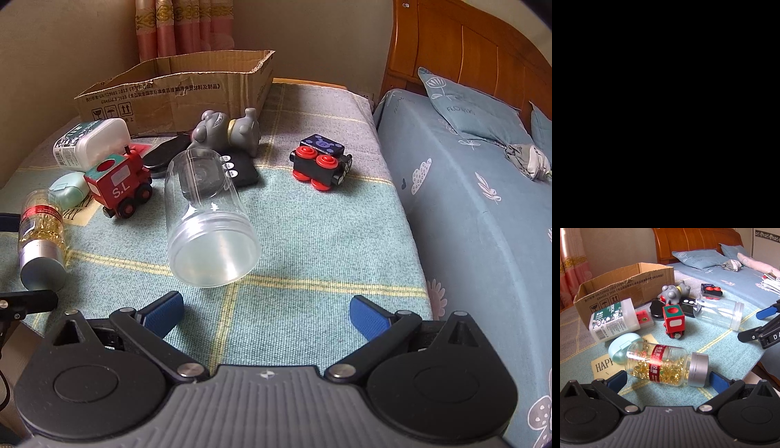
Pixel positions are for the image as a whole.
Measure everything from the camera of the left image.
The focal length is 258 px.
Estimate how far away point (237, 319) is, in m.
0.15
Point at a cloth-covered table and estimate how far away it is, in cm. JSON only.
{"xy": [310, 234], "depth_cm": 19.1}
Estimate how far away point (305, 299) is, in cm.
15.6
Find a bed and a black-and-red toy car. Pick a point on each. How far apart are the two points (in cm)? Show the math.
Bed: pixel (483, 193), depth ≈ 43.0 cm
Black-and-red toy car: pixel (321, 166), depth ≈ 20.7 cm
Offset in the image plane ≈ 45.6 cm
Depth offset = 43.0 − 20.7 = 22.3 cm
Total distance = √(offset in the image plane² + depth offset²) = √(45.6² + 22.3²) = 50.8 cm
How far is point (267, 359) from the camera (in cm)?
12.9
